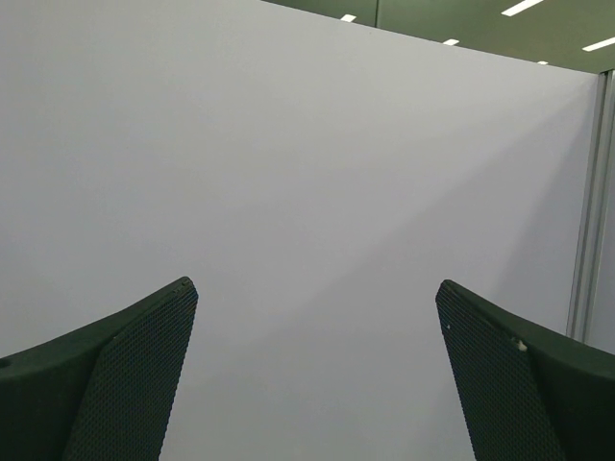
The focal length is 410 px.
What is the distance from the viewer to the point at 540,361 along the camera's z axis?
0.262ft

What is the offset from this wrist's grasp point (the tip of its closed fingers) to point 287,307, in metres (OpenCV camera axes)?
(-0.034, 0.101, 0.499)

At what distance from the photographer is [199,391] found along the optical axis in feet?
2.030

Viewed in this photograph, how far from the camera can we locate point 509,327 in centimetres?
9.6

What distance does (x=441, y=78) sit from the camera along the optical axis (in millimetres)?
691

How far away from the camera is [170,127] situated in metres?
0.571

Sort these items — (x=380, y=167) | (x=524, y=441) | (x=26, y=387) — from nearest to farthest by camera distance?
(x=26, y=387)
(x=524, y=441)
(x=380, y=167)

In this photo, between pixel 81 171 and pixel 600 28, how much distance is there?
9.345ft

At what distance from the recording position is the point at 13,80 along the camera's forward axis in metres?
0.513

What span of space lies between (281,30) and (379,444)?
70.1 cm

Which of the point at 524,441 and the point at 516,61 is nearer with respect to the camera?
the point at 524,441

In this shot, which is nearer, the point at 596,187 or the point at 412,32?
the point at 412,32

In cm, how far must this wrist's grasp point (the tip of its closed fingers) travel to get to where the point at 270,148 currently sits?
49.1

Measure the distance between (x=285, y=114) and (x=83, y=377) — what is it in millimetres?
575

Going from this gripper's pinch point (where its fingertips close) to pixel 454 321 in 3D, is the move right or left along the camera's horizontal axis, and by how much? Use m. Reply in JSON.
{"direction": "right", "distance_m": 0.043}

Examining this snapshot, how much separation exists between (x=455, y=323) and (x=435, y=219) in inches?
24.12

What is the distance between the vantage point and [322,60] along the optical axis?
627 millimetres

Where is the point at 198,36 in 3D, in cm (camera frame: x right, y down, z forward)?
(-14.9, -26.6, 57.1)

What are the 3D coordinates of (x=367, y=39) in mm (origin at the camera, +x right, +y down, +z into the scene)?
(95, -299, 645)

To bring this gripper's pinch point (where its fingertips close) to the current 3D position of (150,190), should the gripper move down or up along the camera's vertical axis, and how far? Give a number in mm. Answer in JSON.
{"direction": "up", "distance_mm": 74}

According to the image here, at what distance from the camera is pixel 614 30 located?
91.51 inches

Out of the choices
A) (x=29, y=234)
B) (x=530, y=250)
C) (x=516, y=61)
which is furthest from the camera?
(x=530, y=250)

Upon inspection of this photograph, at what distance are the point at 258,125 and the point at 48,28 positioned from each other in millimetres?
279

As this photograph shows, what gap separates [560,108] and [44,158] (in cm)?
86.8

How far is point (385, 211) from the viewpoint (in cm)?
68.3

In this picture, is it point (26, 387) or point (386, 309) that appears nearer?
point (26, 387)

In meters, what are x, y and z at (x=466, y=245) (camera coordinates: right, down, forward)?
(0.290, 0.027, 0.739)
